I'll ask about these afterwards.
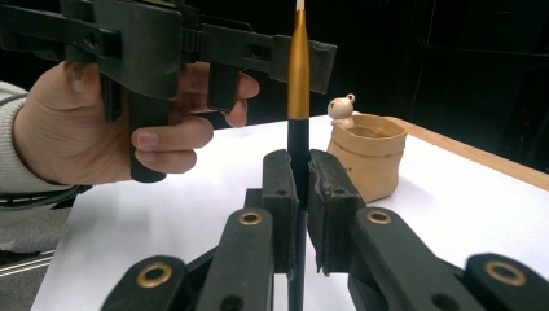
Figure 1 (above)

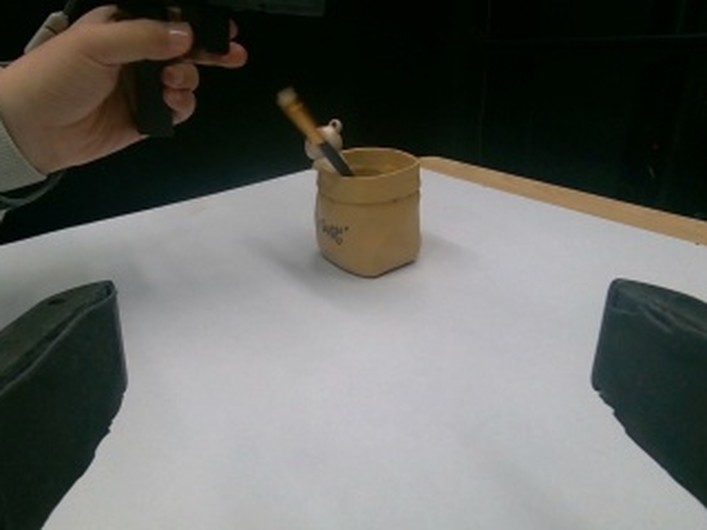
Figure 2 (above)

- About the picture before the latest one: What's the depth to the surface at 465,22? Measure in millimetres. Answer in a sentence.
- Measured from the camera, the surface at 465,22 is 1265 millimeters away.
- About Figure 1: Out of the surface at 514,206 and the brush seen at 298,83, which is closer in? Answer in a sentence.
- Of the surface at 514,206 and the brush seen at 298,83, the shallower in depth is the brush seen at 298,83.
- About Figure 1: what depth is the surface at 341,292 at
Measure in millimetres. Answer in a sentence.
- The surface at 341,292 appears at a camera distance of 202 millimeters.
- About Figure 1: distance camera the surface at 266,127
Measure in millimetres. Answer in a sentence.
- The distance between the lens and the surface at 266,127 is 513 millimeters.
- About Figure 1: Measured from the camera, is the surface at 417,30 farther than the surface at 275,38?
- yes
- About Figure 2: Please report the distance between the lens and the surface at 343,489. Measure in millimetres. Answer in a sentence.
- The distance between the lens and the surface at 343,489 is 196 millimeters.
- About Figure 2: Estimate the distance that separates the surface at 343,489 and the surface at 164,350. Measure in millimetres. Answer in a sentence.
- The direct distance between the surface at 343,489 and the surface at 164,350 works out to 148 millimeters.
